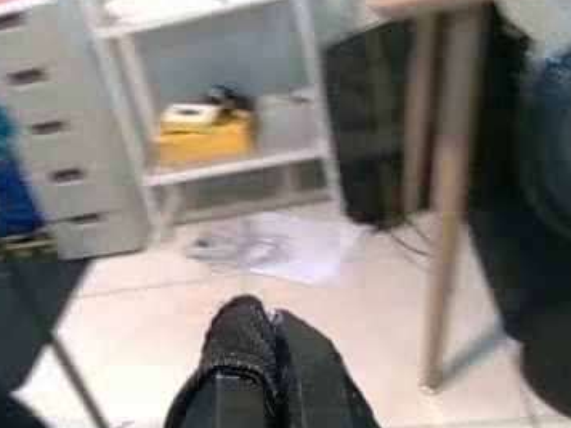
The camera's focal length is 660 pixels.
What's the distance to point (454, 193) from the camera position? Approximately 1.069 m.
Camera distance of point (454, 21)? Approximately 0.985 m.
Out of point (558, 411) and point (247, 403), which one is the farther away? Point (558, 411).
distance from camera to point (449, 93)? Approximately 1.026 m.
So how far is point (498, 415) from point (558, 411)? Approximately 0.093 m.
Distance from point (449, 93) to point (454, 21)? Approximately 0.105 m.
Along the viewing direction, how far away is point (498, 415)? Approximately 1.112 m.
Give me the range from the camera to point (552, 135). Approximately 0.964 m.
